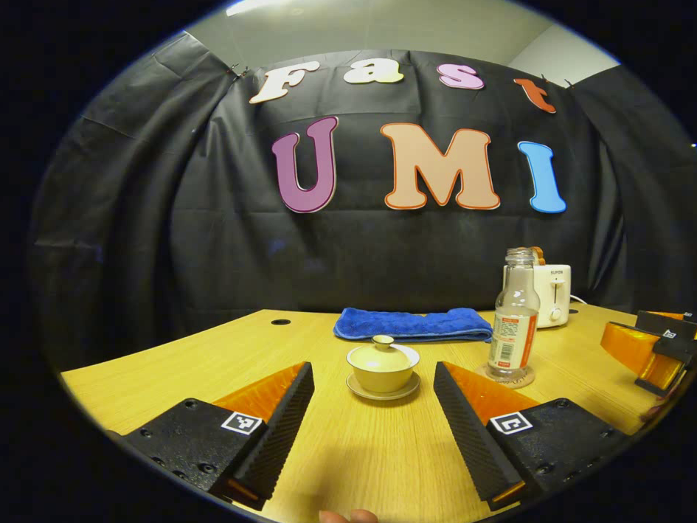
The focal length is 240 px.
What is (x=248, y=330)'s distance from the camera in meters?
0.525

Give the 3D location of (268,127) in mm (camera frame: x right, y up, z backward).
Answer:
(-312, 556, -706)

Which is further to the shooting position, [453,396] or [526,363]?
[526,363]

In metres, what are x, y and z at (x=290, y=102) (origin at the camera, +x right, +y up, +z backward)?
(-0.245, 0.688, -0.688)

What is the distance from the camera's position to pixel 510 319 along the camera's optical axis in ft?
0.719

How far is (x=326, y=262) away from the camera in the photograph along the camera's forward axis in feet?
2.282

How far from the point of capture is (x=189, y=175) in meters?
0.641

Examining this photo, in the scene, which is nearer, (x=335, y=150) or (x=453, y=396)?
(x=453, y=396)

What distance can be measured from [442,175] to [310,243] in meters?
0.451

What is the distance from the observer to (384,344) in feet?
0.820

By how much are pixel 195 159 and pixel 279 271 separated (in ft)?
1.887

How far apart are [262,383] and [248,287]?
69.8 centimetres

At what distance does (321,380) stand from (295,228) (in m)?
0.530

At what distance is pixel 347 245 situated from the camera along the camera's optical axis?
677 mm

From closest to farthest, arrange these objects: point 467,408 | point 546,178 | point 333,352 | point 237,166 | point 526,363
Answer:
1. point 467,408
2. point 526,363
3. point 333,352
4. point 546,178
5. point 237,166

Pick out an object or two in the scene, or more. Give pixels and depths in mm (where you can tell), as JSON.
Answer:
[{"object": "round cork coaster", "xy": [512, 377], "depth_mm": 213}, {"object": "folded blue towel", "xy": [412, 324], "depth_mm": 442}, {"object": "table", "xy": [375, 453]}, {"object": "cream teacup", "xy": [383, 367], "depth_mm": 225}, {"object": "clear water bottle", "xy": [514, 327]}]

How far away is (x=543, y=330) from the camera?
0.367 meters

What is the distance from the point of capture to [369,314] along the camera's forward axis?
0.565 metres
